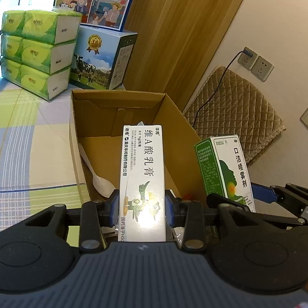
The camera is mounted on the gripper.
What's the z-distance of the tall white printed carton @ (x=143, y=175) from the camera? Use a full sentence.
In this image, the depth of the tall white printed carton @ (x=143, y=175) is roughly 0.148 m.
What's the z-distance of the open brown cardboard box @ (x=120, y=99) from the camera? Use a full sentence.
In this image, the depth of the open brown cardboard box @ (x=120, y=99) is roughly 0.344 m.
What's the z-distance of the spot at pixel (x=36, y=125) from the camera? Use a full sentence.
In this image, the depth of the spot at pixel (x=36, y=125) is roughly 0.355 m.
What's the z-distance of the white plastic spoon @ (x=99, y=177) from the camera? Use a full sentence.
In this image, the depth of the white plastic spoon @ (x=99, y=177) is roughly 0.330 m.
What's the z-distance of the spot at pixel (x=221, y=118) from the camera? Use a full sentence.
In this image, the depth of the spot at pixel (x=221, y=118) is roughly 0.730 m.
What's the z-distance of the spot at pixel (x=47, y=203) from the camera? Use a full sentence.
In this image, the depth of the spot at pixel (x=47, y=203) is roughly 0.265 m.
